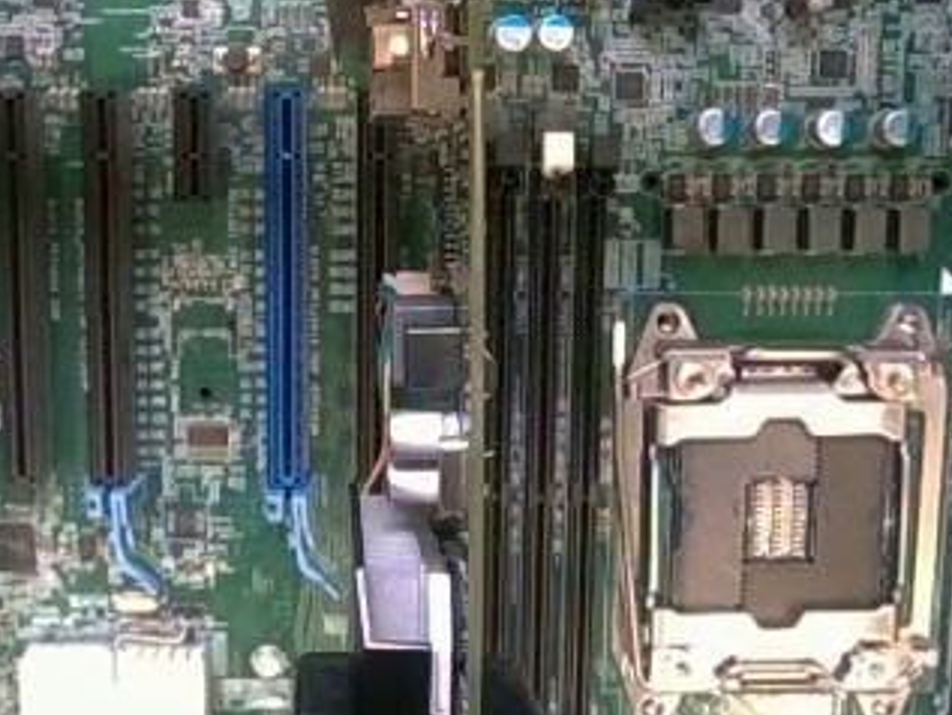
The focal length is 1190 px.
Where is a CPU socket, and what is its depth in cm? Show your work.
Location: (782, 467)
Endpoints: (780, 346), (780, 692)
Span in the image = 692 - 346 = 346 px
Physical span: about 8.3 cm
Distance from the camera = focal length * physical span / span in the image = 1190 * 8.3 / 346 = 28.5 cm
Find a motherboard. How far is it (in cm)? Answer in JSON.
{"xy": [127, 238], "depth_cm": 27.0}
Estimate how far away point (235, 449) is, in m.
0.278
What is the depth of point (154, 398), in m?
0.277
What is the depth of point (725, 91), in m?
0.266
